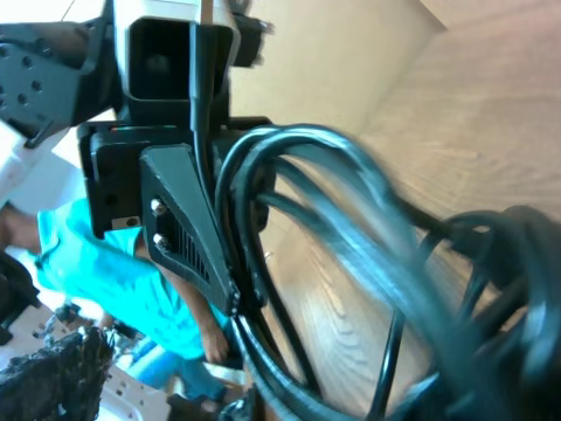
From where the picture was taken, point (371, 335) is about 466 mm away.
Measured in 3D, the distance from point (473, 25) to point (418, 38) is 187 mm.
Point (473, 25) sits 713 mm from the camera.
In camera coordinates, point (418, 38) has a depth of 887 mm.
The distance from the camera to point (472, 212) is 429 mm.
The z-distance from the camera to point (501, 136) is 458 mm.
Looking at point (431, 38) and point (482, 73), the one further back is point (431, 38).
